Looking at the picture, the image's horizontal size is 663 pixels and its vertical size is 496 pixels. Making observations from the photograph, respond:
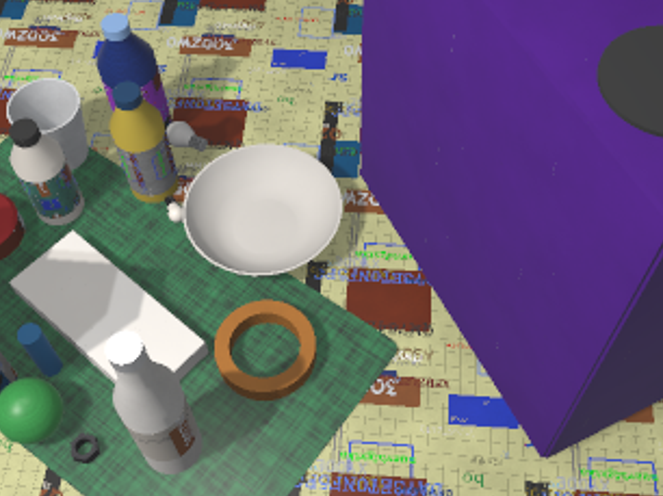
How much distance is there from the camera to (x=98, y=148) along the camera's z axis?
1.115 meters

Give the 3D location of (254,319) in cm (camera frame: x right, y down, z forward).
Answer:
(-8.3, 7.8, 96.5)

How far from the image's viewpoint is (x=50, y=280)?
0.980 m

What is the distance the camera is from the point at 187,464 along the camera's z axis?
2.894ft

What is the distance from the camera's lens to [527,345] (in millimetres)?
811

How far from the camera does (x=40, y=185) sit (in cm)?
98.4

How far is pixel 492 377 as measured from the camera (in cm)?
93.2

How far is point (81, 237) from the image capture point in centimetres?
101.1

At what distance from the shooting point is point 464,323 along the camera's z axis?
3.105 feet

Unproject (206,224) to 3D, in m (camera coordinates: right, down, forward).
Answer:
(-0.144, -0.027, 1.029)

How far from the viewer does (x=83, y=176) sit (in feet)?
3.575
